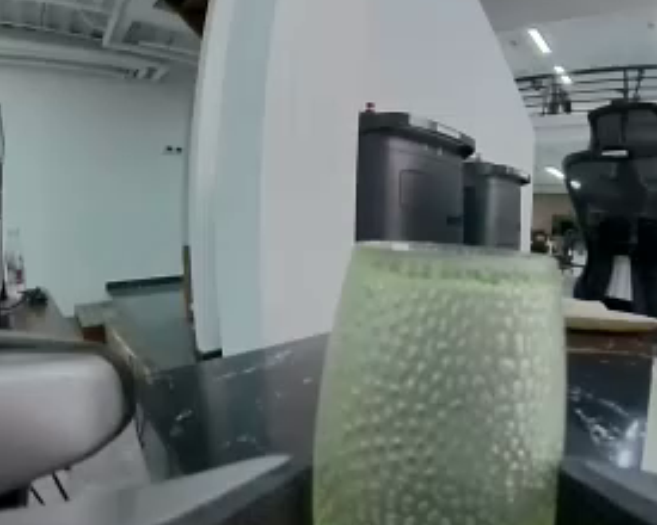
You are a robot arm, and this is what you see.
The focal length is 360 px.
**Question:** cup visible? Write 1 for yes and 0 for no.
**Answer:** 1

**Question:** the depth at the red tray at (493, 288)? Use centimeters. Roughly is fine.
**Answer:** Not in view.

